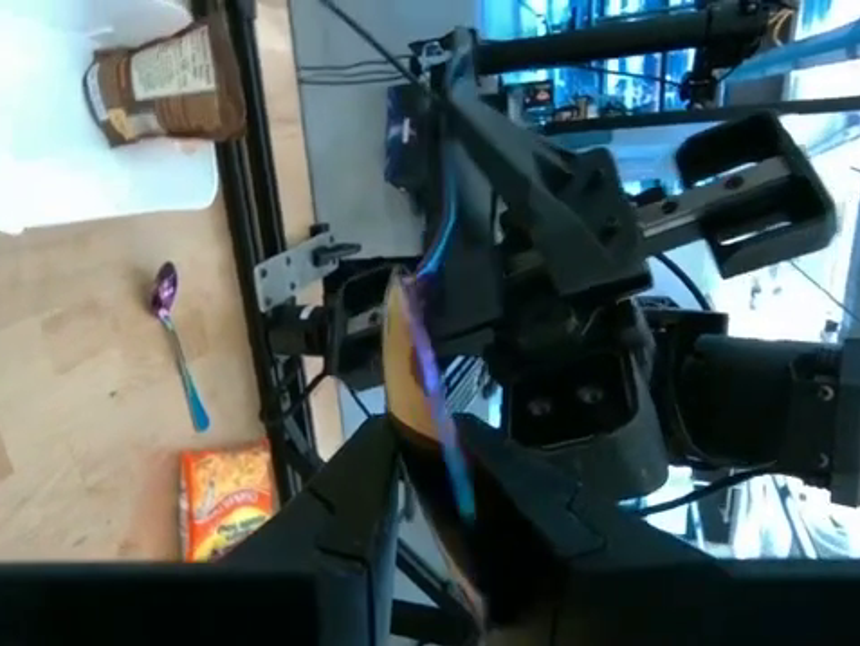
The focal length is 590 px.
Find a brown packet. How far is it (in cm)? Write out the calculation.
Position in the image: (164, 91)
Edges: (150, 41), (178, 136)
Span in the image = √((178 - 150)² + (136 - 41)²) = 99 px
Physical span ≈ 6.5 cm
Depth = focal length · physical span / span in the image = 590 · 6.5 / 99 = 38.7 cm
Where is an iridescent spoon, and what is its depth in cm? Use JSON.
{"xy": [168, 276], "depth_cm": 48.0}
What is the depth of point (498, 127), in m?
0.19
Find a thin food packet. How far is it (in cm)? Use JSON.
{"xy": [228, 477], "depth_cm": 55.2}
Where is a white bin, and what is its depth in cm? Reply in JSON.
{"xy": [4, 163], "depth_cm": 37.1}
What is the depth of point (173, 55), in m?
0.39
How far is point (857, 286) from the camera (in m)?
3.57
